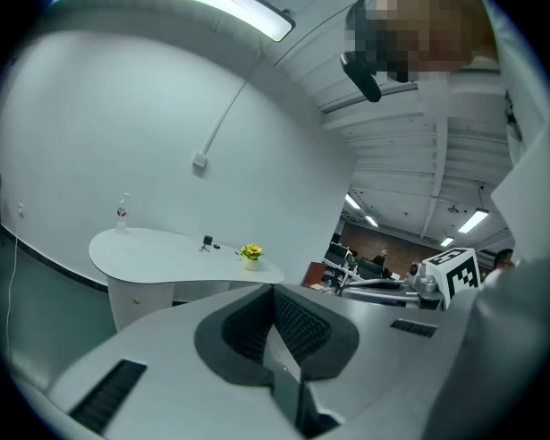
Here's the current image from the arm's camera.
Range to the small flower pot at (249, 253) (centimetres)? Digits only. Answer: 83
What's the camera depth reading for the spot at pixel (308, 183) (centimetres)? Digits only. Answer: 144
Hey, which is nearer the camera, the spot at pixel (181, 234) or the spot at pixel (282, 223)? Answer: spot at pixel (181, 234)
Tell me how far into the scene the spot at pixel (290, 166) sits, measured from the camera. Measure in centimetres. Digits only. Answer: 126
